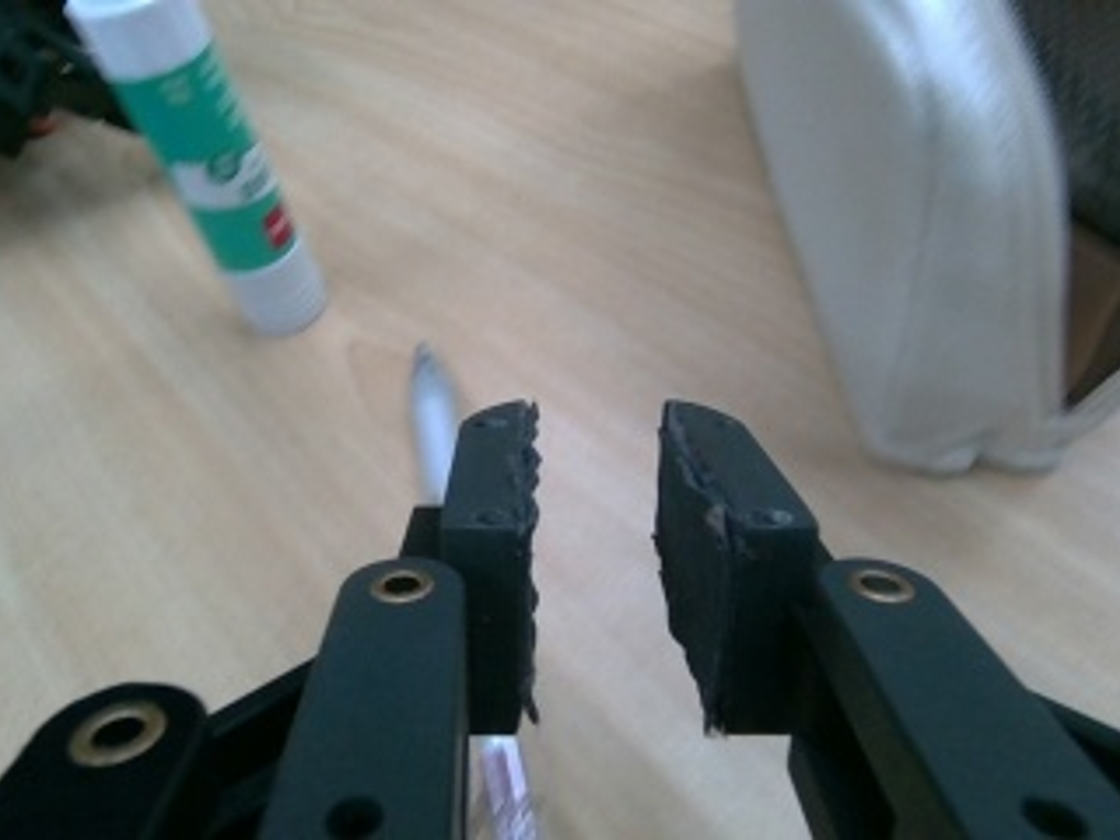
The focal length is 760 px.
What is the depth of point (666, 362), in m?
0.203
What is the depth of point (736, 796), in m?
0.136
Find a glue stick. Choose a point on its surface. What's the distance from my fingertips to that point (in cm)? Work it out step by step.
Where the fingertips would meet: at (594, 464), depth ≈ 11.2 cm
Glue stick: at (145, 36), depth ≈ 16.3 cm
Forward = object depth - fingertip depth = 16.3 - 11.2 = 5.1 cm
Right of the fingertips ≈ -9.3 cm
Down from the fingertips ≈ -8.9 cm
Straight-line distance = √(forward² + right² + down²) = √(5.1² + (-9.3)² + (-8.9)²) = 13.8 cm
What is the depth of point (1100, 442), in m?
0.170
